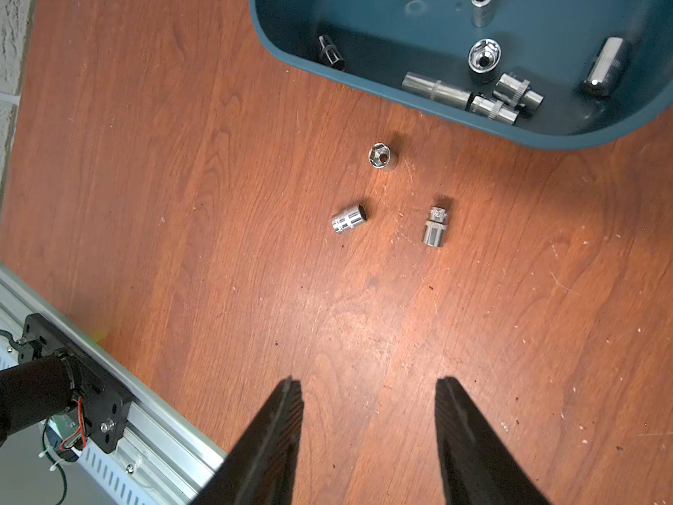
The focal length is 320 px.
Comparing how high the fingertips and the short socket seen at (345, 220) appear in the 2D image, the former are lower.
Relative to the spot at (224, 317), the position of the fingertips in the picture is lower.
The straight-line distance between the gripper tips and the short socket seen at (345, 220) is 15.7 cm.
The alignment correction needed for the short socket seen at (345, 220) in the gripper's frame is 2.3 cm left and 2.0 cm down.
